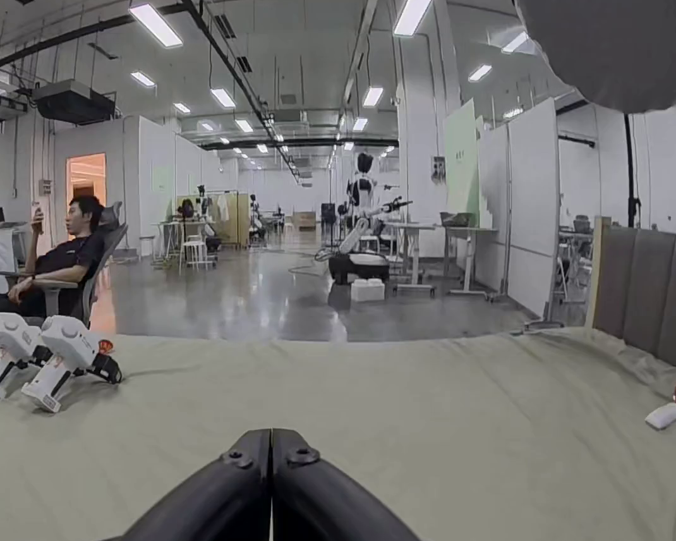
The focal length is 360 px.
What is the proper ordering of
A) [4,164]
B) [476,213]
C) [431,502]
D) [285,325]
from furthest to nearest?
1. [4,164]
2. [476,213]
3. [285,325]
4. [431,502]

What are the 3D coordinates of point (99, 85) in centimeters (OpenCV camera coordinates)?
(-466.6, -389.6, 552.8)

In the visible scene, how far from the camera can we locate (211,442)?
1.686 ft

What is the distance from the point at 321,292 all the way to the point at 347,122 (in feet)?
15.810

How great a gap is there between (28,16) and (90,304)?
6.176m

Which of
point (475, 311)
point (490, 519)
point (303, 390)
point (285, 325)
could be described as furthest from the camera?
point (475, 311)

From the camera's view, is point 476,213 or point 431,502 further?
point 476,213

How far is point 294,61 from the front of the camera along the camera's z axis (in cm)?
677.9

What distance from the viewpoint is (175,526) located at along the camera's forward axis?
56 mm

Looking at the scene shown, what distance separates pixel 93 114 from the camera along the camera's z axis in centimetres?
552.9

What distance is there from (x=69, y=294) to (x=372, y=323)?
7.146ft

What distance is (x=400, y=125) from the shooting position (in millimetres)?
5933

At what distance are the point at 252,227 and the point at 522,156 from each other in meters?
5.269

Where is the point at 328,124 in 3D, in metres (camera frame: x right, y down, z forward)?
(-0.120, -3.232, 7.582)

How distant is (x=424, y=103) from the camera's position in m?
5.758

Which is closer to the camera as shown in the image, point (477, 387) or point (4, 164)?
point (477, 387)

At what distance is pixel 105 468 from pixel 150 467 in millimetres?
72

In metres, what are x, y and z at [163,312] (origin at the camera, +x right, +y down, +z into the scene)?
(-1.650, 0.404, 3.108)

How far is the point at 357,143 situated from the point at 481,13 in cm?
378.2

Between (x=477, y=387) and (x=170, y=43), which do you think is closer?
(x=477, y=387)

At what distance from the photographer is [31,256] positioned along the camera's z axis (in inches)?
56.60

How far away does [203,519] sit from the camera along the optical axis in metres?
0.061

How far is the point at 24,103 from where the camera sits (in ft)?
15.587
